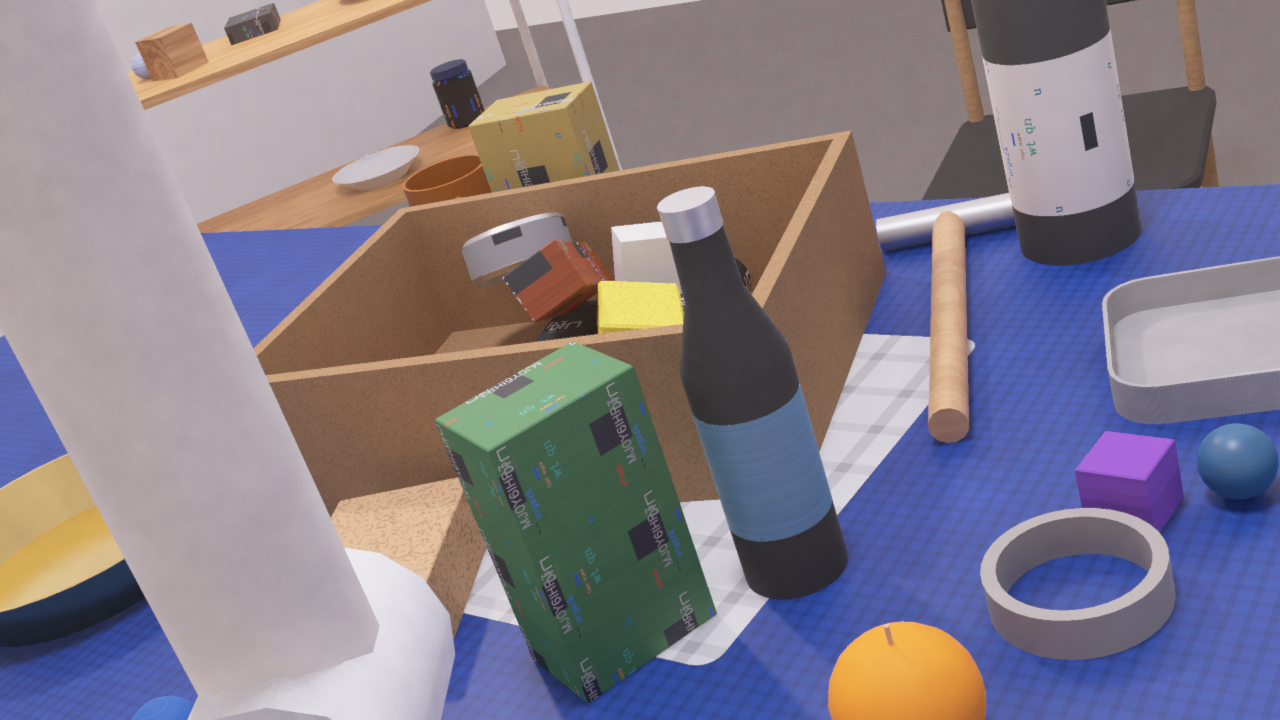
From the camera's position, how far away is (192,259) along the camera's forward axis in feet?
1.439

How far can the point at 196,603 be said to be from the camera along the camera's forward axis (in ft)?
1.520

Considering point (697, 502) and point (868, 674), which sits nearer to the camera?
point (868, 674)

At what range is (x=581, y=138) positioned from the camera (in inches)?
47.98

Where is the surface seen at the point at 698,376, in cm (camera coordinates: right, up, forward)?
(3.0, -0.9, 75.7)

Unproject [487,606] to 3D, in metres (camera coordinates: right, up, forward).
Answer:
(-0.093, -0.150, 0.892)

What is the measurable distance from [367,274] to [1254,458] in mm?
696

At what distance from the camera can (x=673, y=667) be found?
2.581ft

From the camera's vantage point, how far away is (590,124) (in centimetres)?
123.7

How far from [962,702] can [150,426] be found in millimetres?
371

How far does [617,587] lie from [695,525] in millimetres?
139

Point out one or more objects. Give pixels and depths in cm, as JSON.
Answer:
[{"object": "hammer", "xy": [947, 297], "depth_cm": 101.8}, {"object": "ball", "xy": [1237, 461], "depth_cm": 74.8}]

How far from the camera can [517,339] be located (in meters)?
1.232

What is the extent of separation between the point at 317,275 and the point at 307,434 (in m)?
0.573

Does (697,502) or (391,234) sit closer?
(697,502)

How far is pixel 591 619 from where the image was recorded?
0.768 metres

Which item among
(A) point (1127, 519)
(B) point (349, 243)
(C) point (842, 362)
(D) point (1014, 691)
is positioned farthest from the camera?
(B) point (349, 243)

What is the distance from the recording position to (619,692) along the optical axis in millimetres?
782
